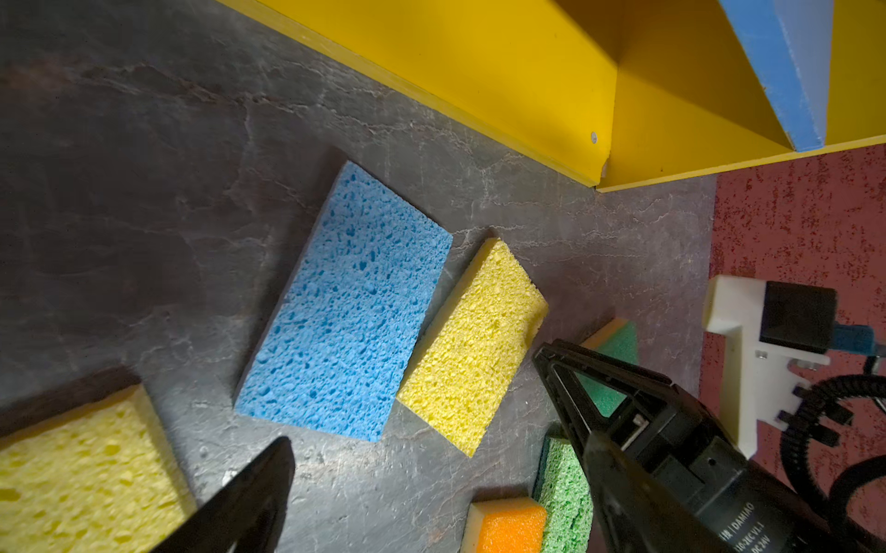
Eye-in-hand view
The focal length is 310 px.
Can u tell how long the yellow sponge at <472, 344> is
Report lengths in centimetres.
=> 12.1 centimetres
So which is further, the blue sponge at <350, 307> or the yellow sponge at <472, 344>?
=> the yellow sponge
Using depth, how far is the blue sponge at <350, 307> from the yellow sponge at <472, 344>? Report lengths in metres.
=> 0.088 metres
